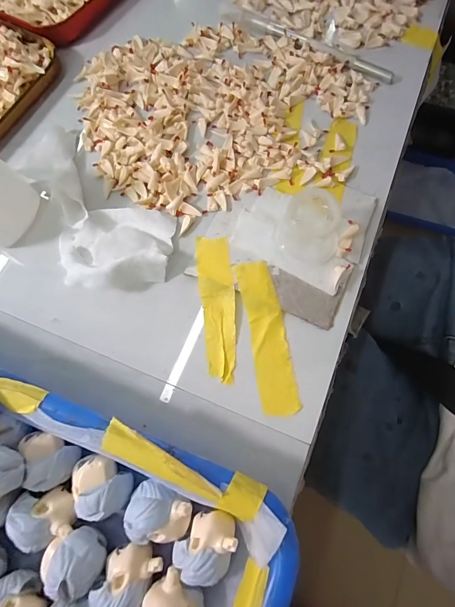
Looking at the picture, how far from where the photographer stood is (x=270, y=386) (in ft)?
0.629

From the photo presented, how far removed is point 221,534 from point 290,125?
0.772ft

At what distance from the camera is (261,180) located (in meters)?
0.211

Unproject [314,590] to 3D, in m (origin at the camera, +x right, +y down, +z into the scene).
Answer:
(0.211, 0.660, 0.879)

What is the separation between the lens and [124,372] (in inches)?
7.93

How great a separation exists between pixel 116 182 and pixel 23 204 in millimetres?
54

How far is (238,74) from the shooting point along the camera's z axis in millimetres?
231

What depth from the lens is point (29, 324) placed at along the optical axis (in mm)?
212

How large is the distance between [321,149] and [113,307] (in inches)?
6.59

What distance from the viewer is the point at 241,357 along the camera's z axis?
0.645 feet

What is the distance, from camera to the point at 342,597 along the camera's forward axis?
87.4 cm

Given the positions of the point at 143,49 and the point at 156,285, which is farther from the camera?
the point at 143,49

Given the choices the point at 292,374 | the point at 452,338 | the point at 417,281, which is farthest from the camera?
the point at 417,281

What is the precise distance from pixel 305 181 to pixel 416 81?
123mm

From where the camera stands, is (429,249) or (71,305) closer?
(71,305)

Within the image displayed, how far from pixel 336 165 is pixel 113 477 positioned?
214 mm

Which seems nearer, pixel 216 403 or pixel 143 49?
pixel 216 403

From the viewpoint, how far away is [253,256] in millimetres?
203

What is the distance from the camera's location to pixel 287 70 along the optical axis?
9.12 inches

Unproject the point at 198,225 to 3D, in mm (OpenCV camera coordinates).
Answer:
(-18, -51, 215)

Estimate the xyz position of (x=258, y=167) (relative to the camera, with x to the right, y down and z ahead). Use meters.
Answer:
(0.020, -0.088, 0.211)

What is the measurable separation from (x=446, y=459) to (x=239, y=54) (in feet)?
1.154

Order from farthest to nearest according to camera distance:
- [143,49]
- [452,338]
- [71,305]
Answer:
[452,338], [143,49], [71,305]
